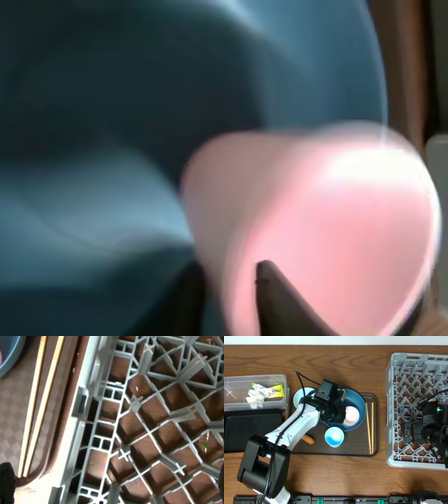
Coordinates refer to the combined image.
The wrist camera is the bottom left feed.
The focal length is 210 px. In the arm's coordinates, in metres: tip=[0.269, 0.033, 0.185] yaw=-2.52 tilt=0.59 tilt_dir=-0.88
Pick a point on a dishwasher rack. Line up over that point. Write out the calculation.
Dishwasher rack: pixel (199, 385)
Spot straight below the gripper: (119, 453)
Offset right in the image ≈ 0.104 m
Offset up in the image ≈ 0.087 m
Image right, in the arm's axes = (cos(yaw), sin(yaw)) = (cos(-2.52), sin(-2.52)) = (-0.813, -0.582)
Image up, in the arm's axes = (-sin(yaw), cos(yaw)) = (0.582, -0.813)
Move = offset right * image right + offset up * image up = 0.104 * (-0.813, -0.582) + 0.087 * (0.582, -0.813) = (-0.034, -0.131) m
Goal = tip + move = (0.269, 0.033) + (-0.034, -0.131) = (0.235, -0.098) m
Distance to move = sqrt((-0.034)^2 + (-0.131)^2) = 0.135 m
Lined up before moving (within 0.02 m)? 0.135 >= 0.02, so no
